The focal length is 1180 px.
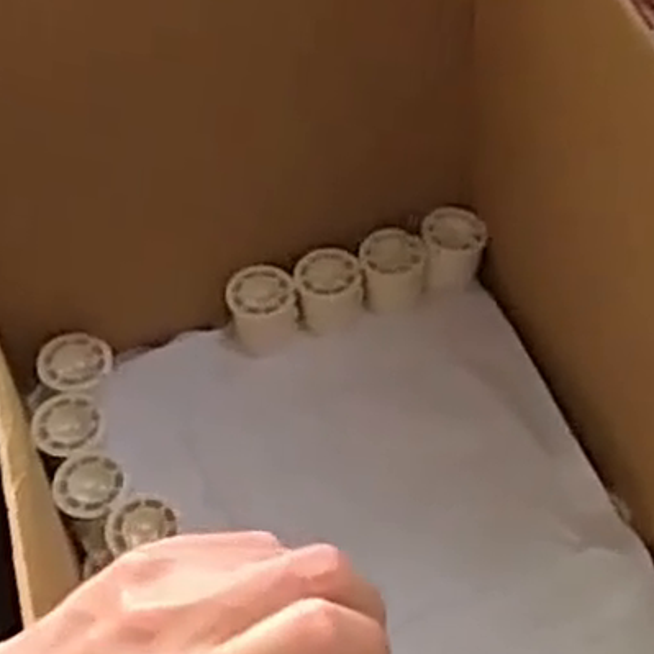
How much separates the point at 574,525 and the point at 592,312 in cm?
17.8

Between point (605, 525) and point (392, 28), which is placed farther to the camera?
point (605, 525)

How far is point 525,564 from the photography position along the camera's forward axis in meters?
0.881

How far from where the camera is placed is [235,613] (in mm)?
306

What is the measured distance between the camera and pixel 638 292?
29.29 inches

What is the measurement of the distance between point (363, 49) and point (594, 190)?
168 mm

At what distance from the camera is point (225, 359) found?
1008 millimetres

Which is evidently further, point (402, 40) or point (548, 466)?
point (548, 466)

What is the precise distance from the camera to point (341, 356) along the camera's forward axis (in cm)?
98.9

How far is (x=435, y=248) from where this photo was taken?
3.334 feet

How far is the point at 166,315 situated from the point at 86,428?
123mm

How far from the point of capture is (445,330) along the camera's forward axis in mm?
992

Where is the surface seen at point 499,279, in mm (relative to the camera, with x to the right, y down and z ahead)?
(133, -37, 910)

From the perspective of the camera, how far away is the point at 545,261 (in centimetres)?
82.5

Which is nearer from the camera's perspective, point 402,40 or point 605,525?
point 402,40

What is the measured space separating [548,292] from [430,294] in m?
0.207

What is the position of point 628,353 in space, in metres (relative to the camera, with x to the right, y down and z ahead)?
(0.204, 0.017, 0.785)

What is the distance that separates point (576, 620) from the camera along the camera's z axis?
0.870 meters

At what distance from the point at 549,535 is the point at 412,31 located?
15.01 inches

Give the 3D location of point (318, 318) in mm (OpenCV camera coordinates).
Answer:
(-6, -6, 1016)

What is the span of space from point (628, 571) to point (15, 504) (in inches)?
20.30
